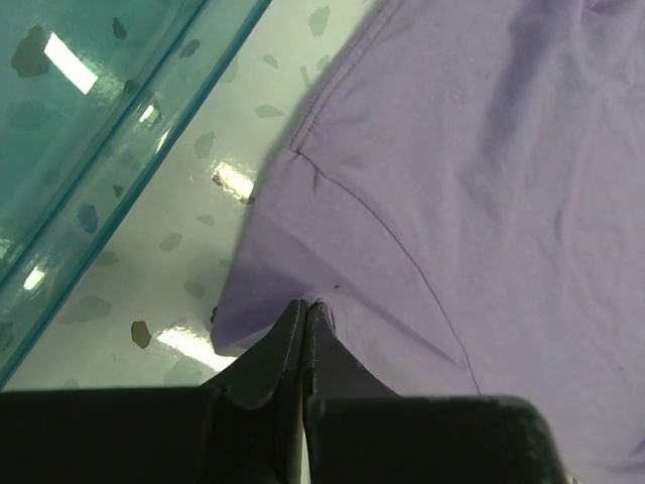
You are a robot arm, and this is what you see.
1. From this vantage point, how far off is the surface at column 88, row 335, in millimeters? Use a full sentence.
Along the camera's viewing axis, the surface at column 88, row 335 is 176 millimeters out.
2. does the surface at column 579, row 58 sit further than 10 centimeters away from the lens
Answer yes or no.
Yes
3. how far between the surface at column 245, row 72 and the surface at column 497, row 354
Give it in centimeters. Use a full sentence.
The distance of the surface at column 245, row 72 from the surface at column 497, row 354 is about 25.7 centimeters.
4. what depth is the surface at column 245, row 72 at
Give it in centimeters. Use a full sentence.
The z-distance from the camera to the surface at column 245, row 72 is 19.1 centimeters.
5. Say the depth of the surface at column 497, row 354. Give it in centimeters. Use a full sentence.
From where the picture was taken, the surface at column 497, row 354 is about 29.3 centimeters away.
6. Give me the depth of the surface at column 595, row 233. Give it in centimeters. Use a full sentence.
From the lens, the surface at column 595, row 233 is about 32.6 centimeters away.
